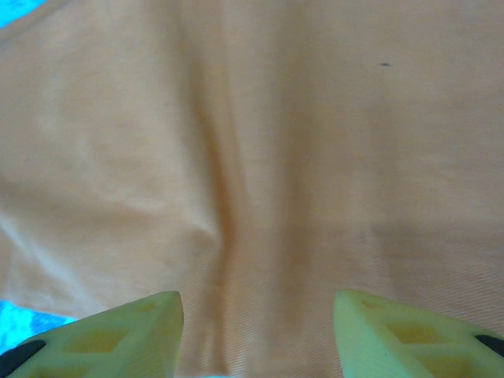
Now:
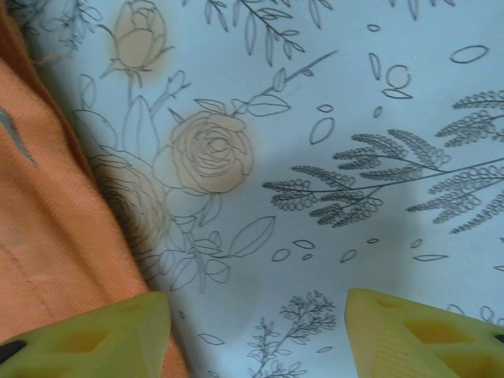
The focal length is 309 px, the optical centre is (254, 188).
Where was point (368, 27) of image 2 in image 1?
out of view
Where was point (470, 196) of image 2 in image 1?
out of view
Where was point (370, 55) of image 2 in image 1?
out of view
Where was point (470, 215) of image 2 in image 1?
out of view
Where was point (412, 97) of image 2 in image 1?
out of view
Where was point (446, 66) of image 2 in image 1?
out of view
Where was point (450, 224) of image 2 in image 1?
out of view
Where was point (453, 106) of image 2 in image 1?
out of view
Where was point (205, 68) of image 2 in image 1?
out of view
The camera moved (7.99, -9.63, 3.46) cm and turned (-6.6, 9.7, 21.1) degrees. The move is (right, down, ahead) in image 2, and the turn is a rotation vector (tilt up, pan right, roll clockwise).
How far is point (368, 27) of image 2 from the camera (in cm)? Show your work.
Same point in image 1: out of view, so can't triangulate
Estimated depth: about 7.7 cm
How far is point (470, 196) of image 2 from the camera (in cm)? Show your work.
Same point in image 1: out of view, so can't triangulate
Estimated depth: about 8.4 cm
